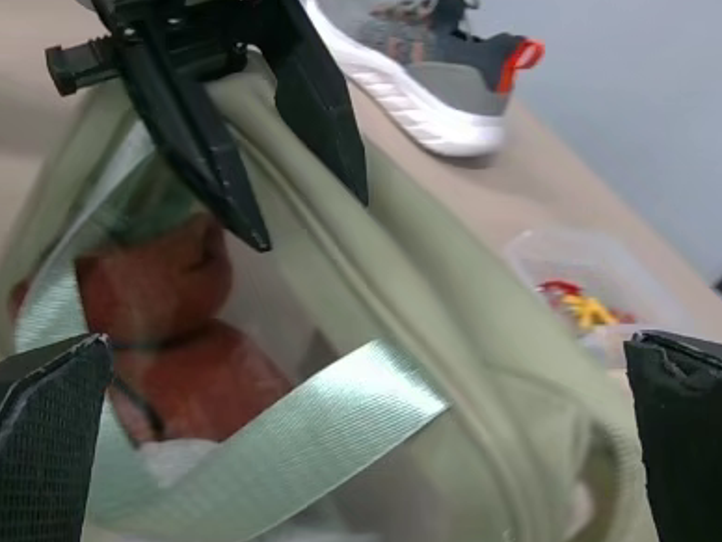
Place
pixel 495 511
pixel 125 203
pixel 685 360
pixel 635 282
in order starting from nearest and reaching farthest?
1. pixel 685 360
2. pixel 495 511
3. pixel 125 203
4. pixel 635 282

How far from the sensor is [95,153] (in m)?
0.24

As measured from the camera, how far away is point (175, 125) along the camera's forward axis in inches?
8.07

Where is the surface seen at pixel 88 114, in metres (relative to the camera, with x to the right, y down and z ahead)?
(-0.093, -0.054, 0.247)

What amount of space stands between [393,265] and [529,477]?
2.53 inches

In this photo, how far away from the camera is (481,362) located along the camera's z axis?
7.62 inches

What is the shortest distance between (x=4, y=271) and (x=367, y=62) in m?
0.47

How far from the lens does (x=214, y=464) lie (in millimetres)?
196

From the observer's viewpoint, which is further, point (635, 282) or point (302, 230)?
point (635, 282)

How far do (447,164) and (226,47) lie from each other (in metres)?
0.45

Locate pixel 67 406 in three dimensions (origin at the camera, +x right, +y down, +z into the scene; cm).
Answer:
(-3.5, 1.6, 8.4)

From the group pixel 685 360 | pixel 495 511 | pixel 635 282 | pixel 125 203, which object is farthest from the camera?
pixel 635 282

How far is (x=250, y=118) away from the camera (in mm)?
225

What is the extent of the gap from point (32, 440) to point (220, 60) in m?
0.18

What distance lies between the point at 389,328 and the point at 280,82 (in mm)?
94

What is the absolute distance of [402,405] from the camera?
7.26 inches

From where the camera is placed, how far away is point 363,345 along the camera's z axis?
7.61 inches

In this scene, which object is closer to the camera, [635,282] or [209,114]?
[209,114]

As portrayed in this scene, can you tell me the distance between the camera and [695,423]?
0.281ft

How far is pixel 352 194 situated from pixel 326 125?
0.02m

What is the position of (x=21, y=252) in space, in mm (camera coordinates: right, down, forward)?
(-134, -7, 281)

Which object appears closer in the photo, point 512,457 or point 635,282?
point 512,457

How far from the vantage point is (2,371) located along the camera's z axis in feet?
0.26
